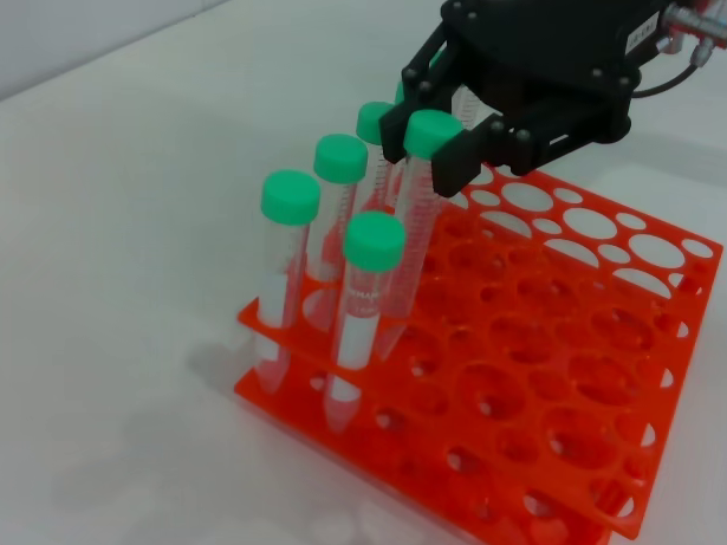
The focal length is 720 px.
Is the orange-red test tube rack @ x=680, y=284 in excess of 9 in from the lens? Return a boolean. true
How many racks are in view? There is one rack.
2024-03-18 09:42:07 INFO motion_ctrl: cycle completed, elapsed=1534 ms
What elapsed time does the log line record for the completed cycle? 1534 ms
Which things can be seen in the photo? A black gripper, clear tubes with green caps, a red rack, a dark cable and a pale tabletop are in view.
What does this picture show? A black robotic gripper is holding a capped clear tube over a red rack that has more tubes standing in it, on a pale surface.
